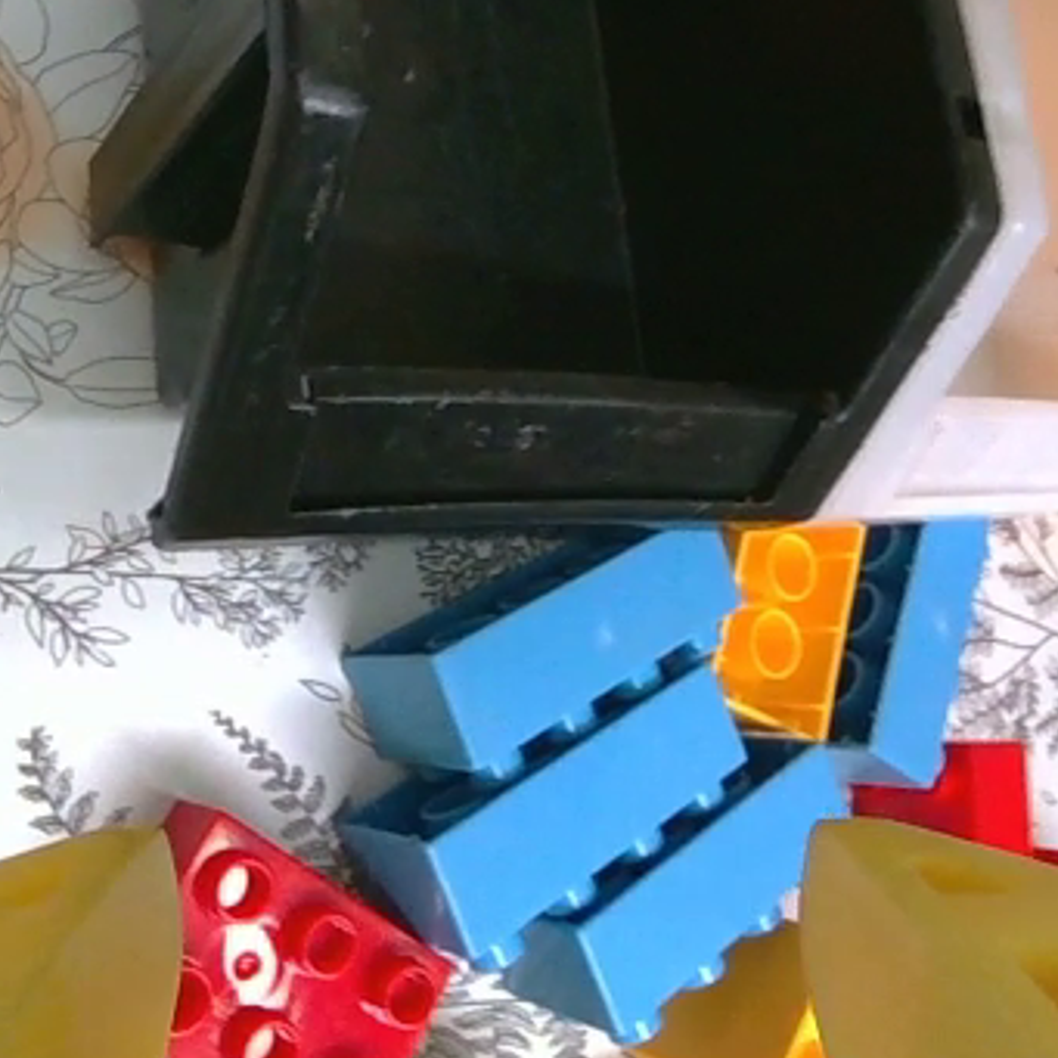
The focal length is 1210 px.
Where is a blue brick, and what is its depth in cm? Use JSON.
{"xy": [473, 860], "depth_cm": 18.0}
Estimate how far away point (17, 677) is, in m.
0.18
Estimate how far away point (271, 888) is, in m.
0.17
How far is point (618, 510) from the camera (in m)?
0.19
